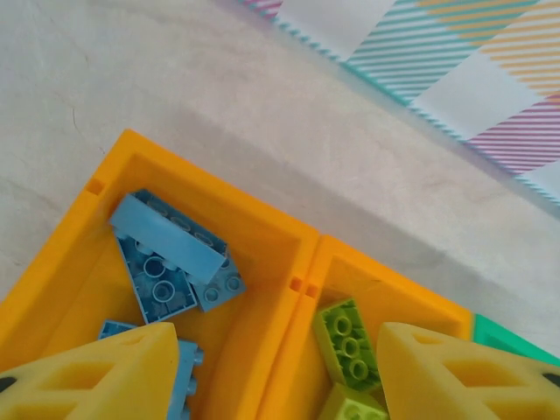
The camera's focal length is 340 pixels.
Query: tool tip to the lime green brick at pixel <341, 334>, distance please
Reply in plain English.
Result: 6.5 inches, roughly.
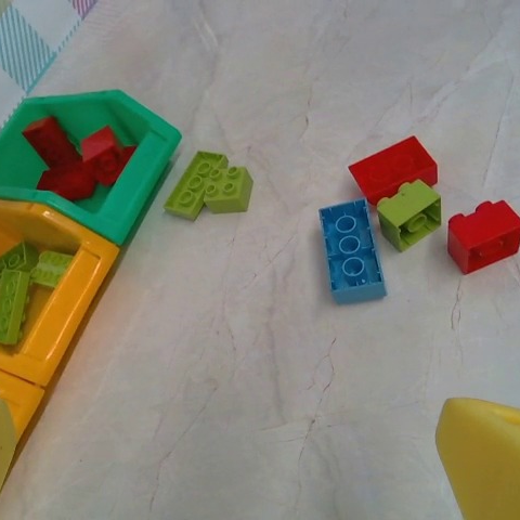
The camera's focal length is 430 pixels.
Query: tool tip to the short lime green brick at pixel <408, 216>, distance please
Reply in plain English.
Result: 7.9 inches, roughly.
